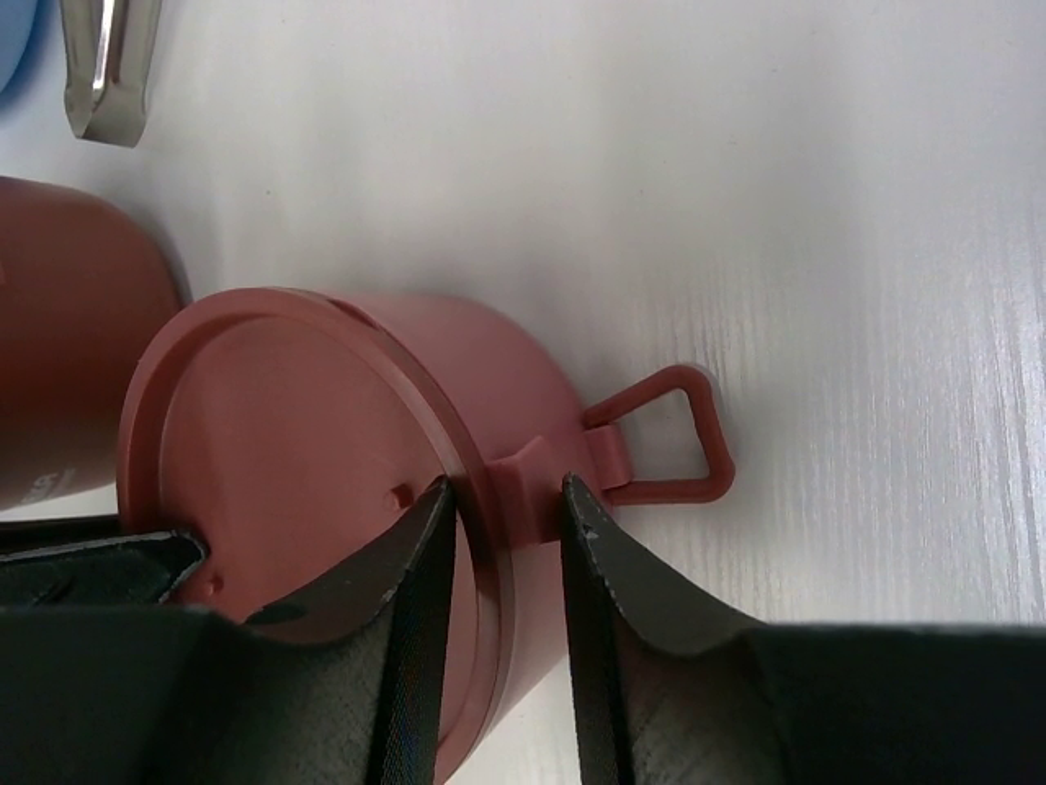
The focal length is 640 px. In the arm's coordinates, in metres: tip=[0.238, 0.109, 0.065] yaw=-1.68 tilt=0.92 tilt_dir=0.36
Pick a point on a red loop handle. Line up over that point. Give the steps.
Red loop handle: pixel (677, 376)
Going straight down, the gripper lands at: (506, 485)
Offset right in the picture ≈ 0.024 m
Offset up in the picture ≈ 0.023 m
Picture right, in the arm's axes = (cos(yaw), sin(yaw)) = (cos(-1.68), sin(-1.68)) = (-0.109, -0.994)
Picture up, in the arm's axes = (-sin(yaw), cos(yaw)) = (0.994, -0.109)
Move = offset right · picture right + offset up · picture up = 0.024 · (-0.109, -0.994) + 0.023 · (0.994, -0.109) = (0.020, -0.026) m
Goal = tip + move = (0.238, 0.109) + (0.020, -0.026) = (0.258, 0.083) m
Length of the move = √(0.020² + (-0.026)²) = 0.033 m
Lined up before moving (within 0.02 m)? 0.033 ≥ 0.02, so no
